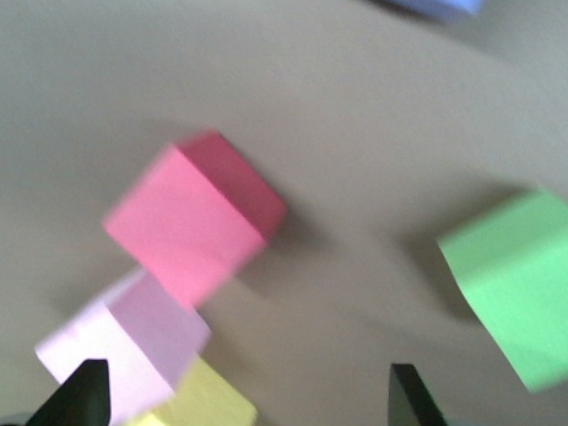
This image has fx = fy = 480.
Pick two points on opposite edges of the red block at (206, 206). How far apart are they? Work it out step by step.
Physical span ≈ 7.8 cm
Edge pixels: (146, 266), (248, 165)
Span in the image = sqrt((248 - 146)^2 + (266 - 165)^2) = 144 px
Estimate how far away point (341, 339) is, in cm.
29.4
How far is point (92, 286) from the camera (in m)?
0.319
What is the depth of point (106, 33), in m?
0.266
